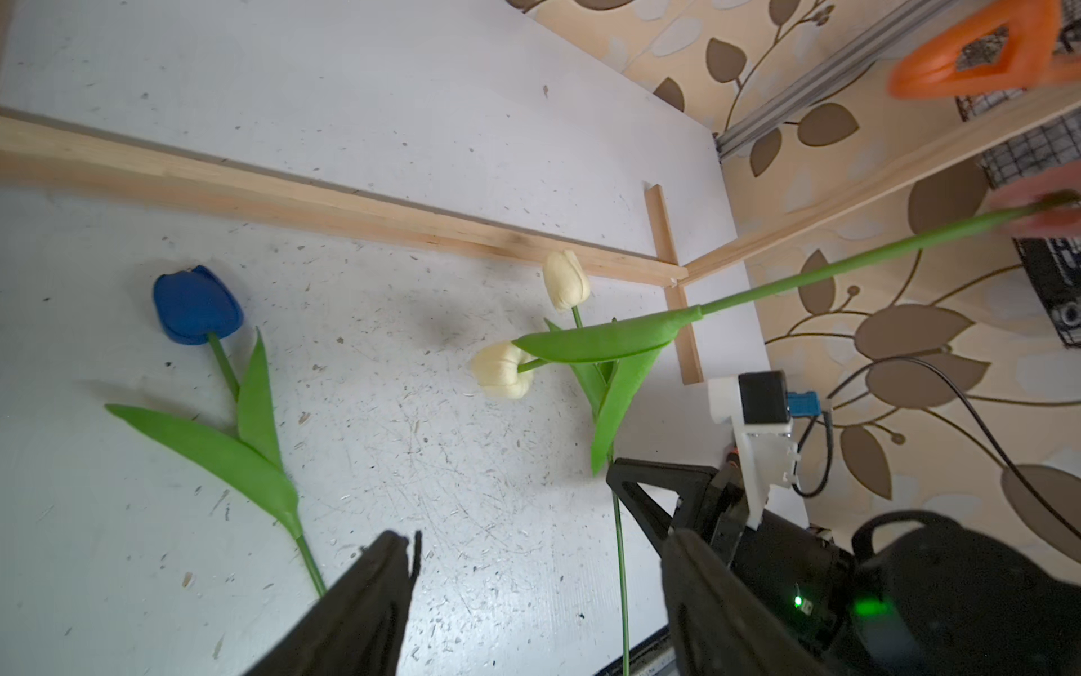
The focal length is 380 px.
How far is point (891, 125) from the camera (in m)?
0.618
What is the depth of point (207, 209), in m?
0.250
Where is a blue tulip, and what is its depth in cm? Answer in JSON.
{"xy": [197, 303], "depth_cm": 21.3}
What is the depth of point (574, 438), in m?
0.378
